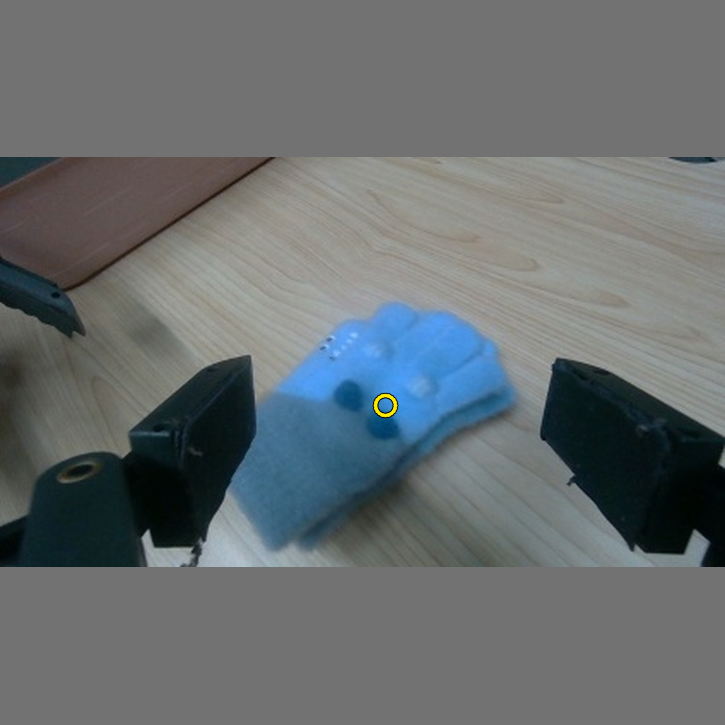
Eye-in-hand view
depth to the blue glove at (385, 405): 159 millimetres
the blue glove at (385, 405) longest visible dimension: 130 millimetres
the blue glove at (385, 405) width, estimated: 71 millimetres
